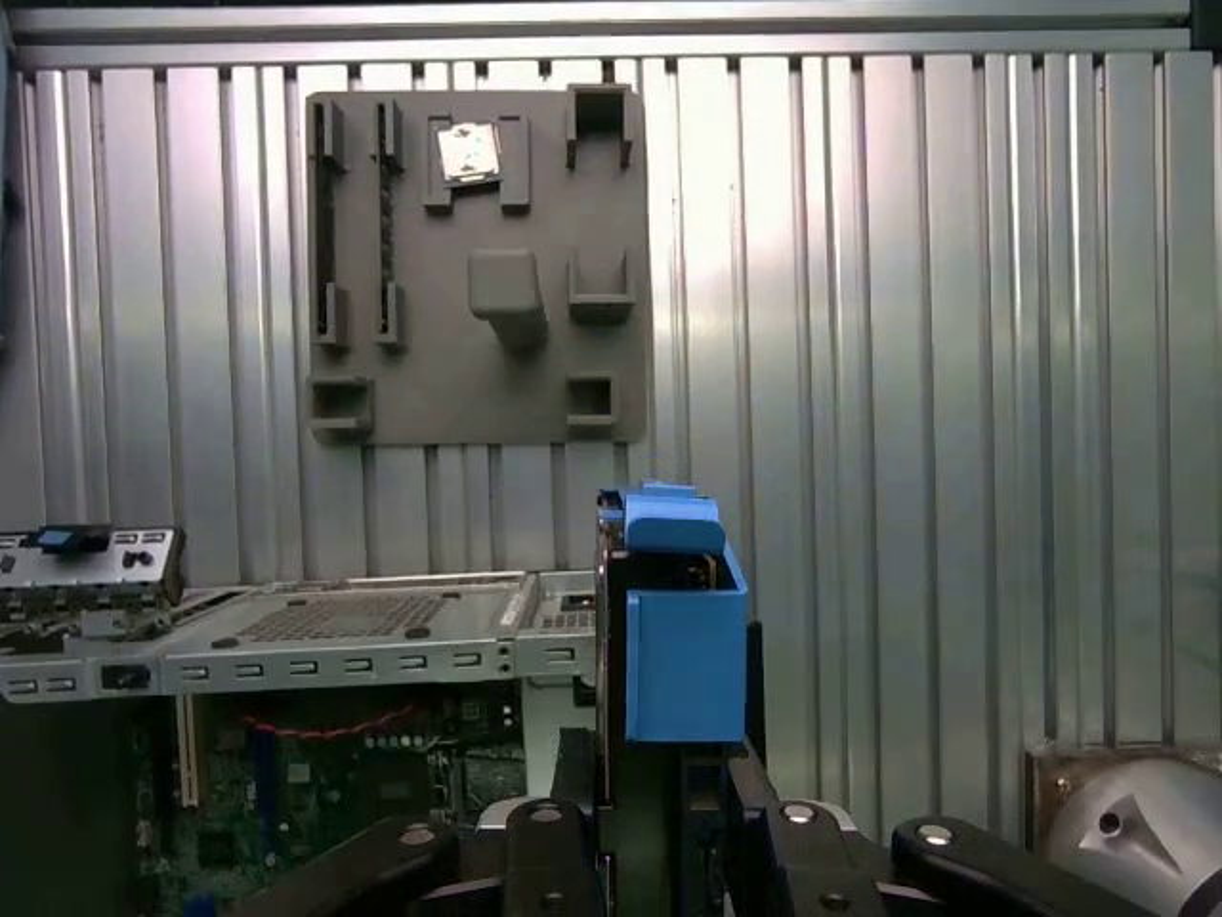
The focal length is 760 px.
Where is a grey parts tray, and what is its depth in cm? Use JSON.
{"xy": [482, 224], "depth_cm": 46.6}
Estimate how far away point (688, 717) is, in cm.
12.4
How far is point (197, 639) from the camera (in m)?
0.331
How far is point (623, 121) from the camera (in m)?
0.461
